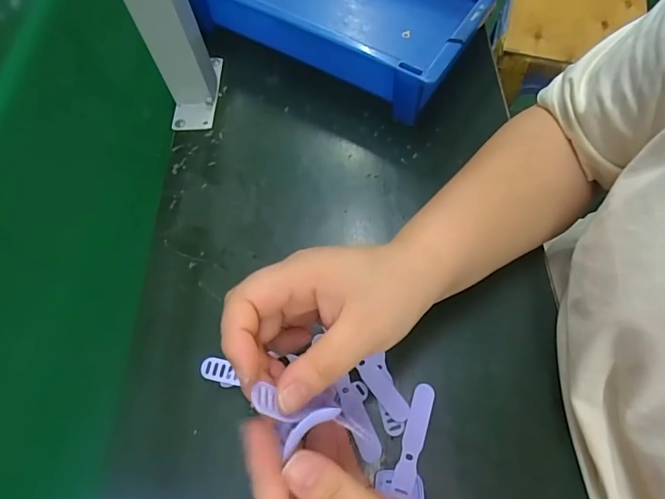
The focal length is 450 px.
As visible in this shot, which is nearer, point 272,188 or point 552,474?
point 552,474

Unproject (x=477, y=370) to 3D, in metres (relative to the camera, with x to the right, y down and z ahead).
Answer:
(0.110, 0.089, 0.335)

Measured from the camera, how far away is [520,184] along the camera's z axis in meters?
0.317

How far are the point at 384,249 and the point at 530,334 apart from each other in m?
0.160

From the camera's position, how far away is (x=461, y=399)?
0.326 meters

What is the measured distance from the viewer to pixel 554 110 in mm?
329

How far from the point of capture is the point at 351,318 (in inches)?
9.25

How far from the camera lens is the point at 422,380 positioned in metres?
0.333

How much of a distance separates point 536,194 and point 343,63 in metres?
0.220

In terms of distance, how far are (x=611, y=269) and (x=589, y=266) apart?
30 millimetres

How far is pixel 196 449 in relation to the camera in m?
0.323

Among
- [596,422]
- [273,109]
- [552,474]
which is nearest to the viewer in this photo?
[596,422]

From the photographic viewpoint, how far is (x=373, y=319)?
24.0cm

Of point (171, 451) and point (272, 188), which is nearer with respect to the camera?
point (171, 451)

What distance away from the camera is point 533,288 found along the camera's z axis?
0.362 m

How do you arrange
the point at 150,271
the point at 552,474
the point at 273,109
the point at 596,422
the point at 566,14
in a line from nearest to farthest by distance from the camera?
1. the point at 596,422
2. the point at 552,474
3. the point at 150,271
4. the point at 273,109
5. the point at 566,14

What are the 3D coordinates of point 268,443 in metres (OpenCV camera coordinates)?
(-0.028, 0.087, 0.212)

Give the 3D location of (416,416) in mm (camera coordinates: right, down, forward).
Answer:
(60, 115, 317)

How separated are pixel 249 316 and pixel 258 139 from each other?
25.9cm

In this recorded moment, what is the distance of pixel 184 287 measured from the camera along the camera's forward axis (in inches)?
14.51

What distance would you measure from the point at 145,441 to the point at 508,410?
0.818ft

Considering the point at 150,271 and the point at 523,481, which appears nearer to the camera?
the point at 523,481

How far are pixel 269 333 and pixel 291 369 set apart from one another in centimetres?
2.5
